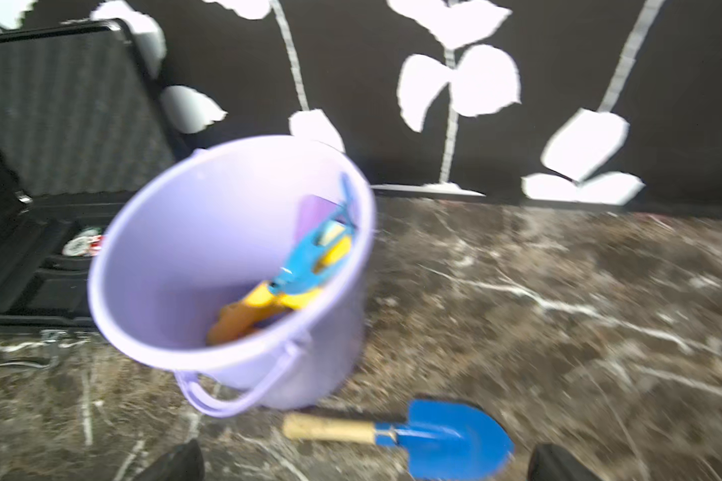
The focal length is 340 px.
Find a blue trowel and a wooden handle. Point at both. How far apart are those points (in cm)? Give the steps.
Blue trowel: pixel (458, 445), depth ≈ 30.7 cm
Wooden handle: pixel (301, 426), depth ≈ 32.0 cm
Difference across the image ≈ 14.6 cm
Depth difference = 32.0 - 30.7 = 1.3 cm
Straight-line distance = sqrt(difference across the image^2 + depth difference^2) = sqrt(14.6^2 + 1.3^2) = 14.7 cm
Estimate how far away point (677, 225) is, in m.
0.422
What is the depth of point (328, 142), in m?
0.514
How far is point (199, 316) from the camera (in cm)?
34.5
